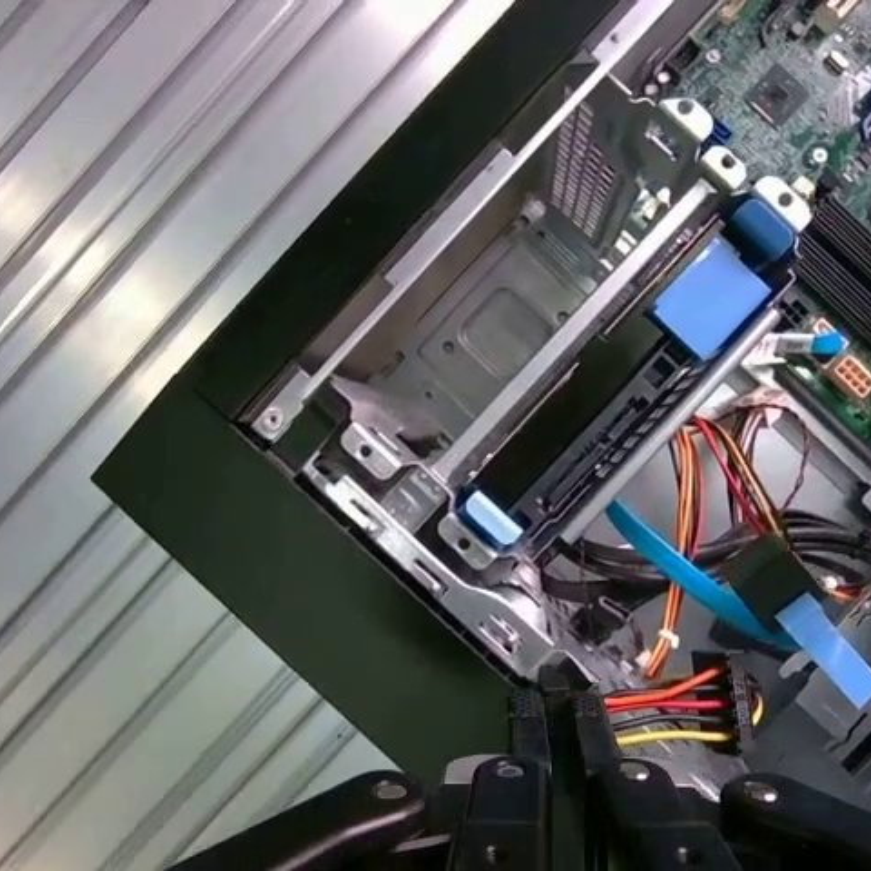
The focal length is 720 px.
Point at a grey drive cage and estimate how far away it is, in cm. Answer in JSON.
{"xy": [476, 329], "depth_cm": 34.5}
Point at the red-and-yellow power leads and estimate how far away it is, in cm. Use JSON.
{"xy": [657, 697], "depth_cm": 16.9}
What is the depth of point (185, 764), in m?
0.358
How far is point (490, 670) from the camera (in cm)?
17.7
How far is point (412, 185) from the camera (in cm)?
17.4
